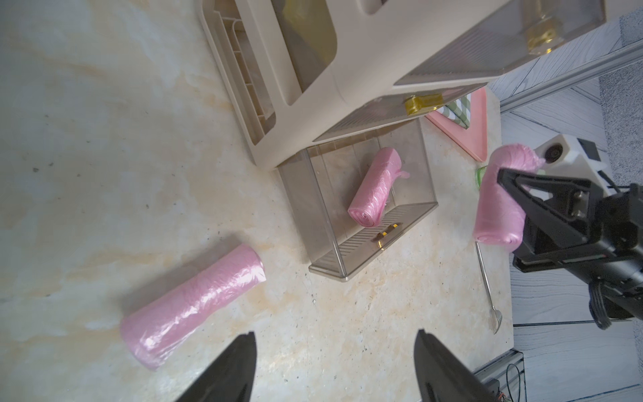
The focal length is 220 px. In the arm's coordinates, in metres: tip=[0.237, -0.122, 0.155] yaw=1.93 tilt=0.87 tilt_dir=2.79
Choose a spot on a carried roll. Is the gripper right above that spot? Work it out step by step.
Carried roll: pixel (501, 201)
Spot straight below the gripper: (242, 295)
Gap right in the image ≈ 0.184 m
Gap up in the image ≈ 0.076 m
Image right, in the arm's axes = (cos(yaw), sin(yaw)) = (cos(1.93), sin(1.93)) = (-0.352, 0.936)
Image up, in the arm's axes = (-sin(yaw), cos(yaw)) = (-0.936, -0.352)
Move = gap right × image right + gap up × image up = 0.184 × (-0.352, 0.936) + 0.076 × (-0.936, -0.352) = (-0.136, 0.145) m
New position = tip + move = (0.237, -0.122) + (-0.136, 0.145) = (0.101, 0.023) m
Distance to move = √((-0.136)² + 0.145²) = 0.199 m
Lined up (within 0.02 m)? 0.199 ≥ 0.02, so no
